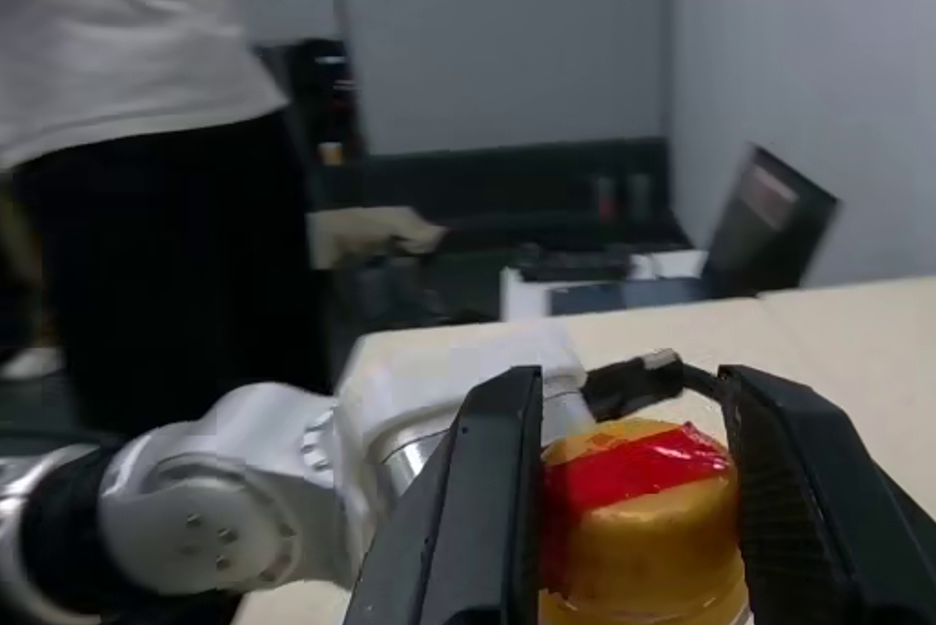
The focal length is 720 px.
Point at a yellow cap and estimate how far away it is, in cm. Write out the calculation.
Position in the image: (649, 587)
Edge pixels: (554, 538), (736, 538)
Apparent span = 736 − 554 = 182 px
True span ≈ 2.3 cm
Distance = focal length × true span ÷ apparent span = 720 × 2.3 ÷ 182 = 9.1 cm
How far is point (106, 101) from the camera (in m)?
0.742
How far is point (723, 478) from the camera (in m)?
0.091
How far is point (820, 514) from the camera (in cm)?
6.7
